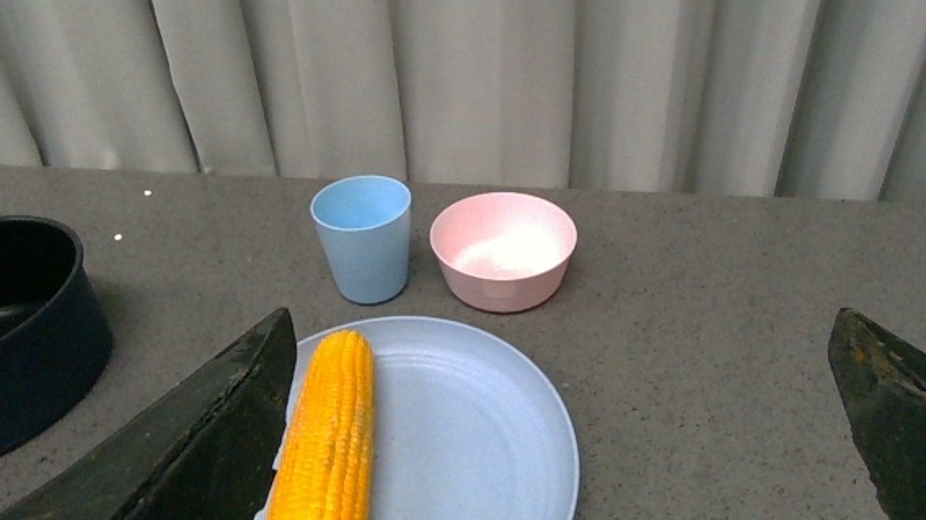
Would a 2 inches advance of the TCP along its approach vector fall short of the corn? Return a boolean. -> True
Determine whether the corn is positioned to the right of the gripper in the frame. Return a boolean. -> False
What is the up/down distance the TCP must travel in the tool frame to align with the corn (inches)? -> Down by 9.1 inches.
